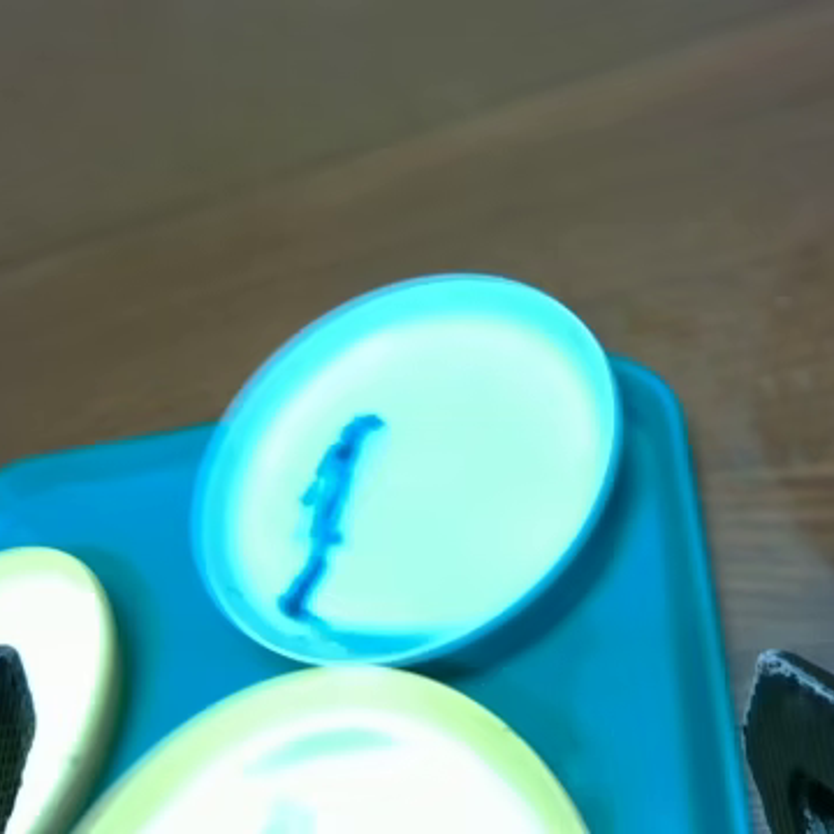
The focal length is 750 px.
Report the distance the blue plate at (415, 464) lies ahead of the fingertips along the gripper's heading. (Unit: inches) Roughly is fine. Answer in a sentence. That'd be 9 inches.
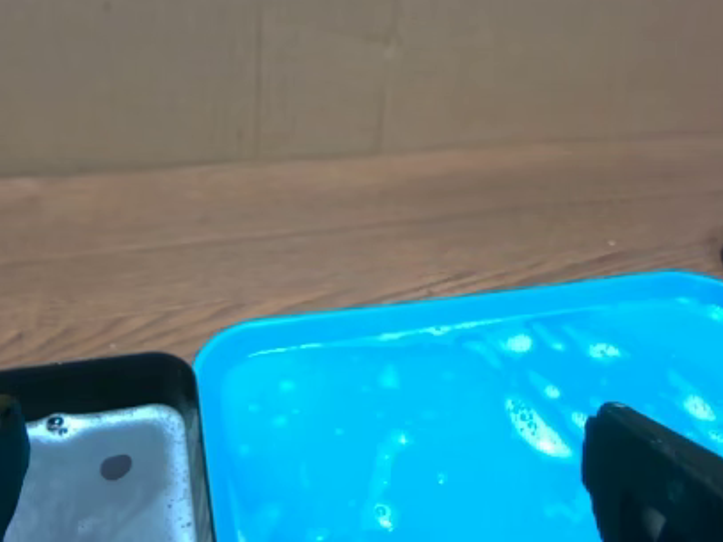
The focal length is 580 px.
Report the distance the turquoise tray at (484, 400) lies ahead of the fingertips along the gripper's heading. (Unit: inches) Roughly is fine. Answer in a sentence. That'd be 7 inches.
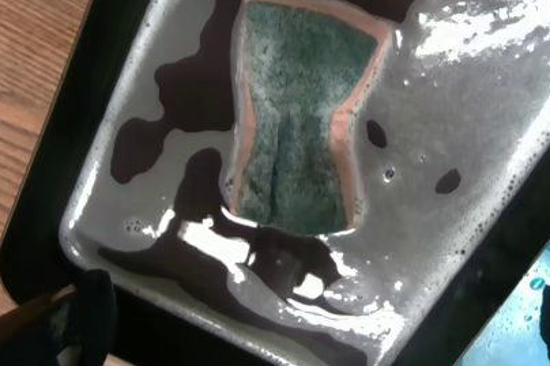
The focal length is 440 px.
Report the distance the black tray at (342, 348) lies ahead of the fingertips along the gripper's heading. (Unit: inches) Roughly is fine. Answer in a sentence. That'd be 3 inches.
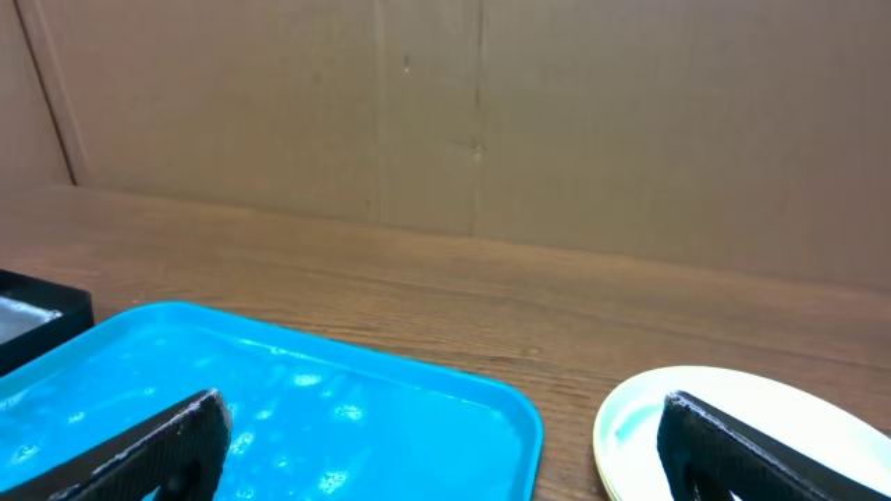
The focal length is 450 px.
Report the distance the plates at (797, 420) lies ahead of the fingertips along the gripper's heading. (Unit: inches) Roughly is fine. Answer in a sentence. That'd be 6 inches.
